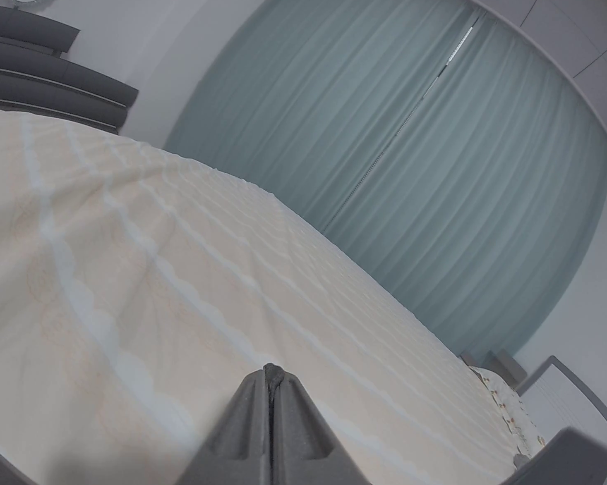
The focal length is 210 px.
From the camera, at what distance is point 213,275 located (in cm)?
18.3

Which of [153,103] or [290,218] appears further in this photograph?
[153,103]

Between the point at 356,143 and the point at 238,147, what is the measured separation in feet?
2.780

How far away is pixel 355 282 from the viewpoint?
0.624m

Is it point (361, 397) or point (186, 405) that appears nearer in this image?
point (186, 405)

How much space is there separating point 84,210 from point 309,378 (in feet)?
0.754

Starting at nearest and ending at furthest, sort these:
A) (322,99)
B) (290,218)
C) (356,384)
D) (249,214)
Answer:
(356,384), (249,214), (290,218), (322,99)

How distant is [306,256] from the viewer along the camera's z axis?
18.79 inches

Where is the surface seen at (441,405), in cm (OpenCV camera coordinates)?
(25.4, 27.2, 28.2)

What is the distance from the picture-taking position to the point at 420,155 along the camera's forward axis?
123.8 cm

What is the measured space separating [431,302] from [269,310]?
1.413 m

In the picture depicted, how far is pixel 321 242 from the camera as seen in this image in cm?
83.0

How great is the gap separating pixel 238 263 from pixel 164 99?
2000 millimetres

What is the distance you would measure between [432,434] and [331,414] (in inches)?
7.42

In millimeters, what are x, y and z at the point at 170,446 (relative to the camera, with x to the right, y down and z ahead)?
(-52, 83, 53)

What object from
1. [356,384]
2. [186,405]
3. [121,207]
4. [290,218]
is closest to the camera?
[186,405]

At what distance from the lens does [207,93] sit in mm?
1544

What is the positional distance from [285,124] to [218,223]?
4.528 feet

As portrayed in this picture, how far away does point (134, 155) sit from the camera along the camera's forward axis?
0.284 meters

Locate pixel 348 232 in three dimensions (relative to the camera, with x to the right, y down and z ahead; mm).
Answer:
(284, -67, 1371)

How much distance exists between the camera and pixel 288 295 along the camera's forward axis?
0.255m

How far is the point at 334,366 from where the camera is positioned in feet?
0.627
